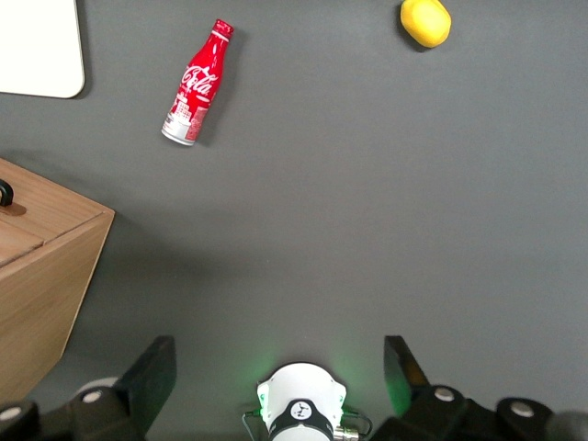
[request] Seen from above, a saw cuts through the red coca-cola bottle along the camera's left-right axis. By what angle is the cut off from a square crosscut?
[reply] 27°
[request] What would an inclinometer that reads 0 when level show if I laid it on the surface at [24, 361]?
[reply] 90°
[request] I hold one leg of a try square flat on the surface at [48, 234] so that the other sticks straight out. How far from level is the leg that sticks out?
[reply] 2°
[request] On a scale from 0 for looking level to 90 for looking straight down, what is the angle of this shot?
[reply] 71°
